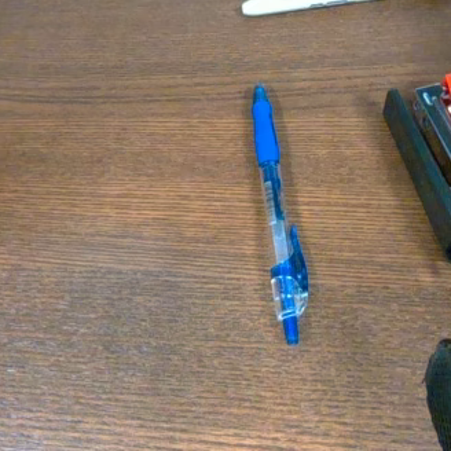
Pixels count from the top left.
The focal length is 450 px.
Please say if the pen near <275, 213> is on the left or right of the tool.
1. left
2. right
2.
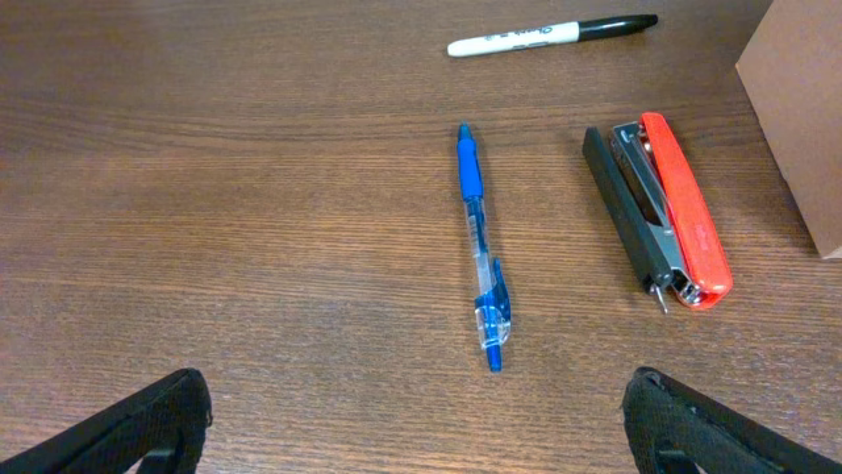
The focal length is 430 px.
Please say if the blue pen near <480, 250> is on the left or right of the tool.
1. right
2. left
1.
